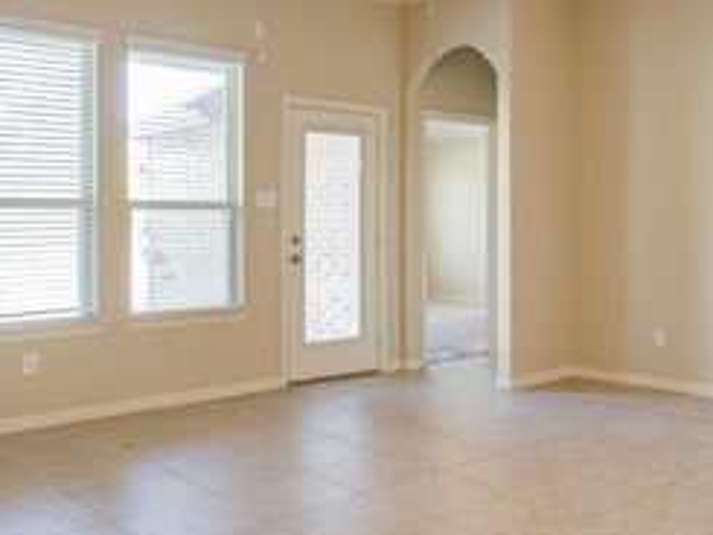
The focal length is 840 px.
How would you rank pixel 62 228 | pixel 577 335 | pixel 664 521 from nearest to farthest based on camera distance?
pixel 664 521 → pixel 62 228 → pixel 577 335

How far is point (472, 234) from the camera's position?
39.4 feet

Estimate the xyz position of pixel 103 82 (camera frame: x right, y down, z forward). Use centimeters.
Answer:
(-150, -114, 541)

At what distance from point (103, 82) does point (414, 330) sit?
9.95ft

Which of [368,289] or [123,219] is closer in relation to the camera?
[123,219]

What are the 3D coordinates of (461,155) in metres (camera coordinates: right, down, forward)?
(1.60, -1.66, 12.23)

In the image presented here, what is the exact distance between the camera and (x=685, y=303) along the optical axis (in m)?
5.60

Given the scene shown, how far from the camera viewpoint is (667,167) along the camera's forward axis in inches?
223

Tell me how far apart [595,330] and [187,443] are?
311 cm

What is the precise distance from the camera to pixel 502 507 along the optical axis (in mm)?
3600

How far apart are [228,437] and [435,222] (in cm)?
840

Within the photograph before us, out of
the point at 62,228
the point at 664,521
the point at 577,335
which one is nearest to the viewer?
the point at 664,521

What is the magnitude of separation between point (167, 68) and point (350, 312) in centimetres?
225

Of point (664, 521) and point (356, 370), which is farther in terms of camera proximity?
point (356, 370)

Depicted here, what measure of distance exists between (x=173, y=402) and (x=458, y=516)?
2.75 m

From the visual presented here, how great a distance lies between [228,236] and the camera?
6.04 meters

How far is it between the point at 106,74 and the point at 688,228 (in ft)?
12.9

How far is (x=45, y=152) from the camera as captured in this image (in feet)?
17.3

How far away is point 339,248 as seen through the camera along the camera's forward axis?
6.59 meters

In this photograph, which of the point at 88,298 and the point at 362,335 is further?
the point at 362,335

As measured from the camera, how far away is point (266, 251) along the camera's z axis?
20.3 ft

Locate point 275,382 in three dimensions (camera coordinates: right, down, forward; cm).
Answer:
(-54, 81, 625)

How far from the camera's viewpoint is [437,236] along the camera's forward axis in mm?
12847
